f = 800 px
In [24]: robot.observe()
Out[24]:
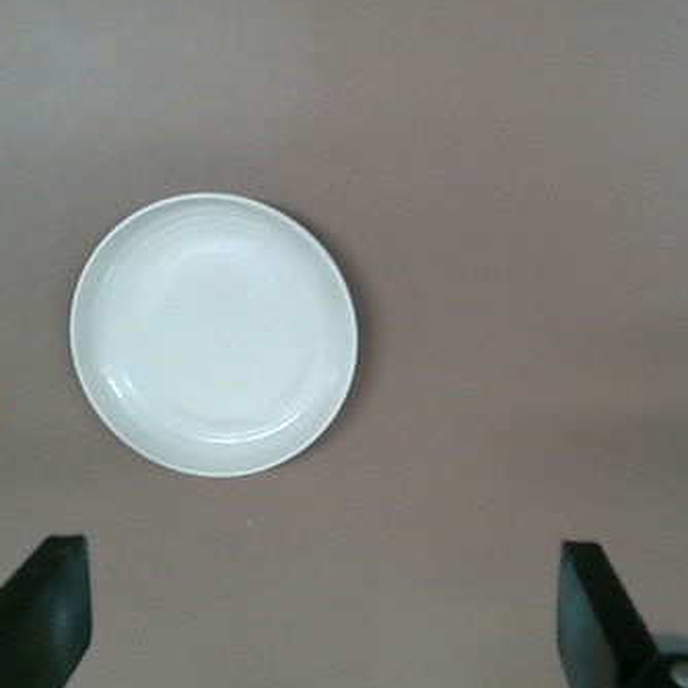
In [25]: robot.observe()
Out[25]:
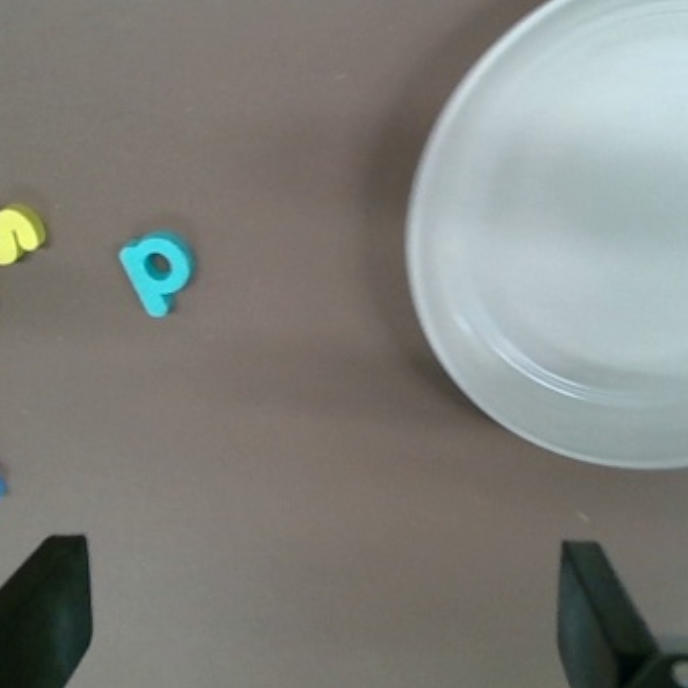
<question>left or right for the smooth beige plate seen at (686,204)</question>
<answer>Right.</answer>
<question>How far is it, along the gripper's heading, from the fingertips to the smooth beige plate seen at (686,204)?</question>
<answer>Approx. 15.1 centimeters.</answer>
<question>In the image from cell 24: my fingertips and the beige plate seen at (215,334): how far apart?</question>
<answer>Approx. 41.5 centimeters.</answer>
